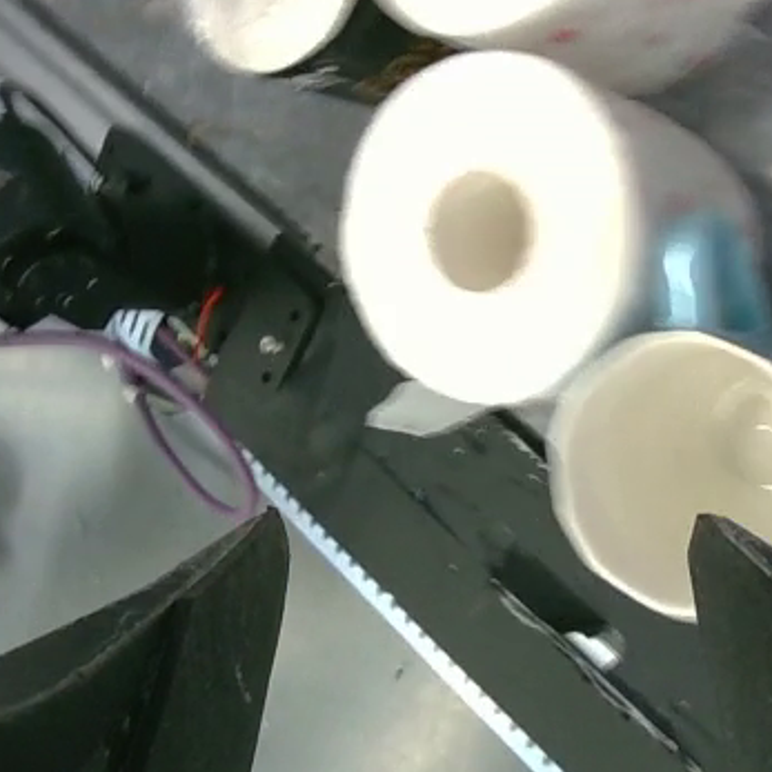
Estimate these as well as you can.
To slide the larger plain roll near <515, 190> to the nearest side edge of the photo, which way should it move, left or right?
Right.

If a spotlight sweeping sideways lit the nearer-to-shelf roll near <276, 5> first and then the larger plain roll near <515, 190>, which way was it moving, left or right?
Right.

